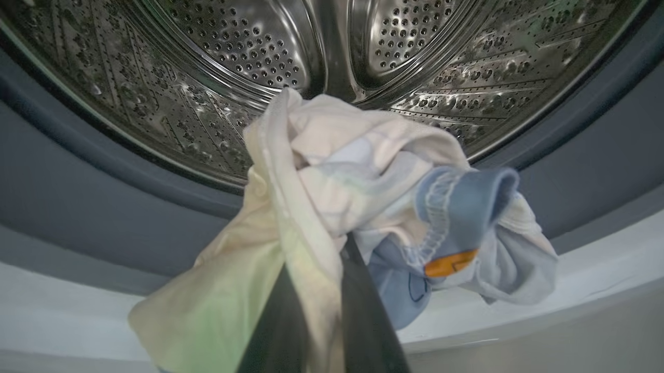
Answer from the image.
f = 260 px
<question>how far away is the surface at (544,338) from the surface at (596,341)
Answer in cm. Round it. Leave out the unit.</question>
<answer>10</answer>
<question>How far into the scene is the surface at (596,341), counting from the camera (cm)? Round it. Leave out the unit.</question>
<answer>41</answer>
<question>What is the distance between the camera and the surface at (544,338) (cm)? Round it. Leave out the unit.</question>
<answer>42</answer>
